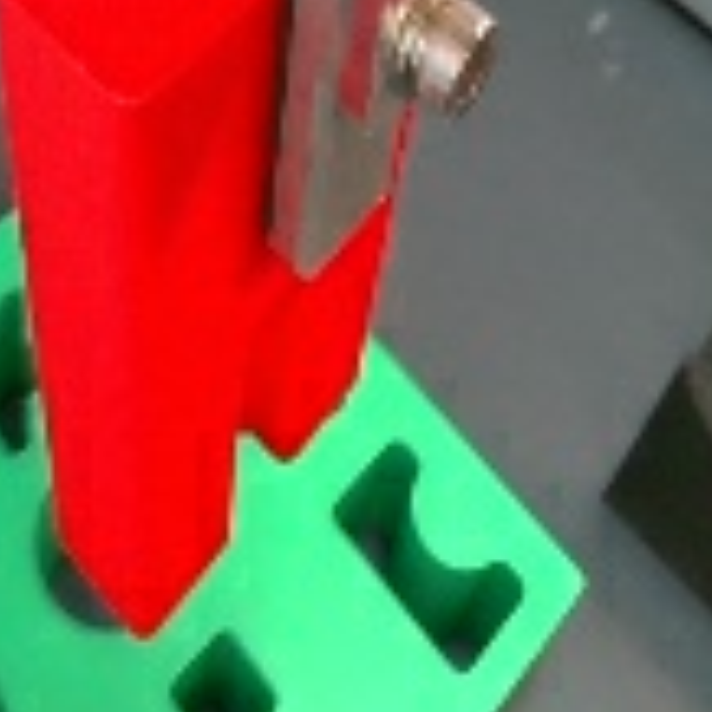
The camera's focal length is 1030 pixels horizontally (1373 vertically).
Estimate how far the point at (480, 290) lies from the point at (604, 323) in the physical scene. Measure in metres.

0.058 m.

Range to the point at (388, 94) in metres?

0.120 m.

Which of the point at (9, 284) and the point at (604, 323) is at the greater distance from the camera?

The point at (604, 323).

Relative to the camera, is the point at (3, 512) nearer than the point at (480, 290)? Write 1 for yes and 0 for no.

1

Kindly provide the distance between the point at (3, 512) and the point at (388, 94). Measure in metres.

0.265 m.

